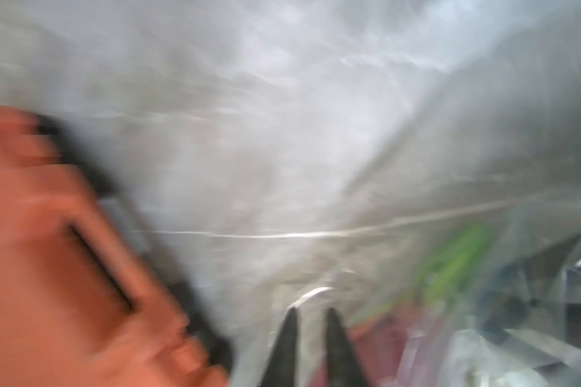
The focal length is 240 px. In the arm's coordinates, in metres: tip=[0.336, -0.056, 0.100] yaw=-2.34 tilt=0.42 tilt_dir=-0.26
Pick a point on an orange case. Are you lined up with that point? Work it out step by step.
Orange case: pixel (72, 342)
Where the gripper would land: (334, 247)
Error right in the picture ≈ -0.178 m
Error up in the picture ≈ -0.057 m
Picture right, in the arm's axes = (cos(yaw), sin(yaw)) = (cos(-2.34), sin(-2.34)) = (-0.696, -0.718)
Picture up, in the arm's axes = (-sin(yaw), cos(yaw)) = (0.718, -0.696)
Move = error right * picture right + error up * picture up = -0.178 * (-0.696, -0.718) + (-0.057) * (0.718, -0.696) = (0.083, 0.167) m
New position = tip + move = (0.336, -0.056) + (0.083, 0.167) = (0.419, 0.111) m
Length of the move = sqrt(0.083^2 + 0.167^2) = 0.186 m
Lined up (within 0.02 m)? 0.186 >= 0.02, so no
